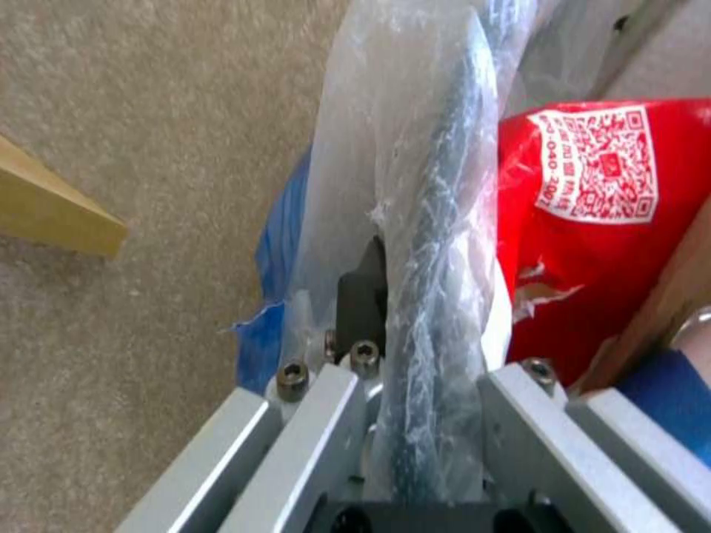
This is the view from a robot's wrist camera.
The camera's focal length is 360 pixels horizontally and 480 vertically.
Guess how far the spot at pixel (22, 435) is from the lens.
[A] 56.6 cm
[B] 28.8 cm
[B] 28.8 cm
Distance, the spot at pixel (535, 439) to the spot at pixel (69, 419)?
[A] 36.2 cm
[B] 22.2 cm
[A] 36.2 cm
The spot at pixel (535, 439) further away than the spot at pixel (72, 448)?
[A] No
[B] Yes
[A] No
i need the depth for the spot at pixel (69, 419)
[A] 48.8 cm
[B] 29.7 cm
[B] 29.7 cm
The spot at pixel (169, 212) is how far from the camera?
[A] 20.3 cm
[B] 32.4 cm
[B] 32.4 cm
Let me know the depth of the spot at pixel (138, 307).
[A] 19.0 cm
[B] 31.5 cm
[B] 31.5 cm
